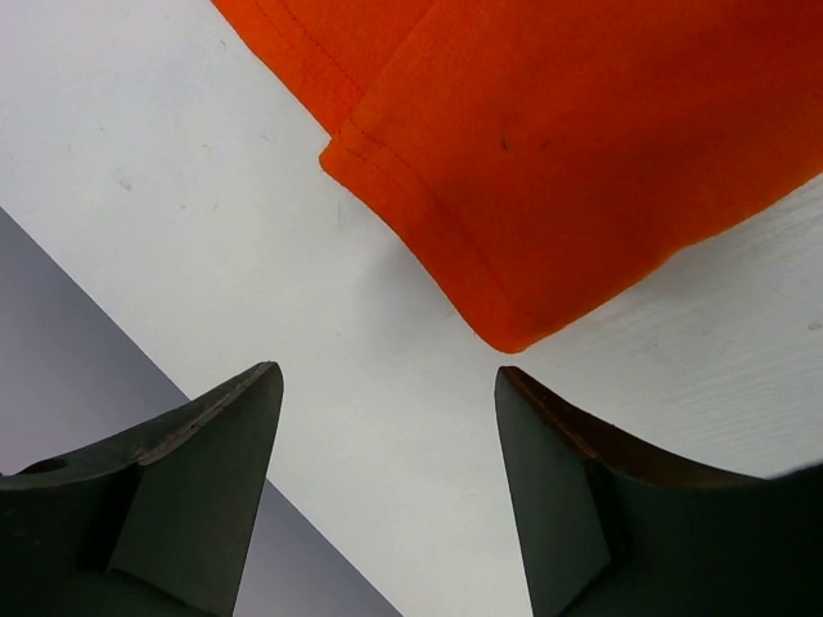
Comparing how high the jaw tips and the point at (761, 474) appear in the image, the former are higher.
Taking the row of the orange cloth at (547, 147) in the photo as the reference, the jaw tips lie below it.
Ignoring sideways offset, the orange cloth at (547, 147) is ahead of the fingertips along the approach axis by 4.0cm.
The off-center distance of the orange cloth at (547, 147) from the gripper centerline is 4.3cm to the right.
